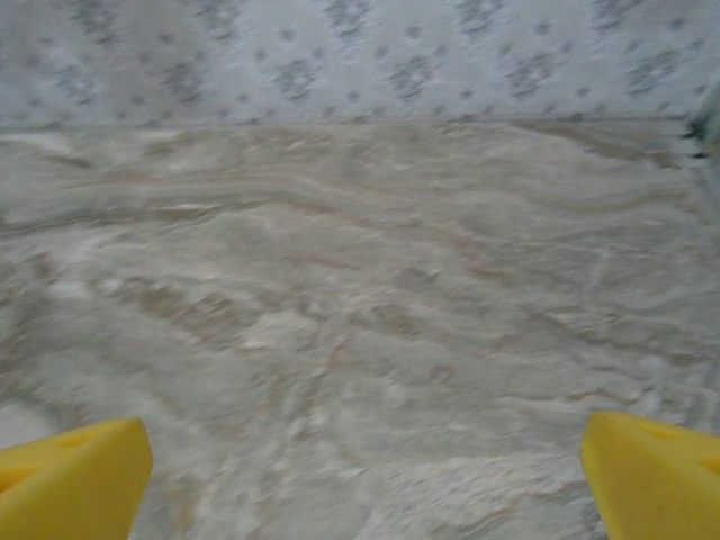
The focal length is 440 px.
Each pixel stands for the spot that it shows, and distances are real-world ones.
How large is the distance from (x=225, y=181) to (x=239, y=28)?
0.140 m

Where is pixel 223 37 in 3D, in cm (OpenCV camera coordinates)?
(-12.9, -21.7, 40.6)

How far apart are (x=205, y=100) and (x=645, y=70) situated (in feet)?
1.443

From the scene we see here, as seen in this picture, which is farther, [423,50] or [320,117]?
[320,117]

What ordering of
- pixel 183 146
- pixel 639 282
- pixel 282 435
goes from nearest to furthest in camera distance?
pixel 282 435, pixel 639 282, pixel 183 146

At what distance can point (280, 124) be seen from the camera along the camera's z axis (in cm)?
45.5

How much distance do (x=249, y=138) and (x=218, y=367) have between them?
9.63 inches

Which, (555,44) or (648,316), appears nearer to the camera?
(648,316)

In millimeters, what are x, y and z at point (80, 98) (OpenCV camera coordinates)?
(-299, -183, 463)

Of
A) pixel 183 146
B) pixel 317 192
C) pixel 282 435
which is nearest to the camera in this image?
pixel 282 435

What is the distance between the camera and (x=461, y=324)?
31.6 cm

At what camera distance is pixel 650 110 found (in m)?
0.452

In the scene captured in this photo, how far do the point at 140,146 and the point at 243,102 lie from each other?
11.5cm

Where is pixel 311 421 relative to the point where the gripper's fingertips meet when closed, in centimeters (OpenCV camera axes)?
(-3.4, 6.2, 18.9)

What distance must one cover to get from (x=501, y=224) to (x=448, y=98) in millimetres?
164

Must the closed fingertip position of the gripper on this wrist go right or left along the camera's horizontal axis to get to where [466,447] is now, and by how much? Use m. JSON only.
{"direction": "right", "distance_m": 0.063}

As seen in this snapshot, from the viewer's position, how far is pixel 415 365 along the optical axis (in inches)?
11.83

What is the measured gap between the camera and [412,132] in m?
0.440

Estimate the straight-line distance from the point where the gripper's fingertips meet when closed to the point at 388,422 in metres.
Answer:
0.197

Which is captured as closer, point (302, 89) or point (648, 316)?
point (648, 316)

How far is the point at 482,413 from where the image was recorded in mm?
280

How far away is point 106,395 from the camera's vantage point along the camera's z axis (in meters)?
0.298

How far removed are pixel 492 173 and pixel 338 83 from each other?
179 mm

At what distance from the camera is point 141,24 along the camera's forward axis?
398 mm

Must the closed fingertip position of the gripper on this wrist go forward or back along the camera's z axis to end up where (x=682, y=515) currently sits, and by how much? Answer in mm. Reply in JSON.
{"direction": "back", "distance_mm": 27}

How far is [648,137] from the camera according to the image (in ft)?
1.380

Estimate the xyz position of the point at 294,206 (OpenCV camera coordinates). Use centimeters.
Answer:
(-6.0, -5.7, 39.0)
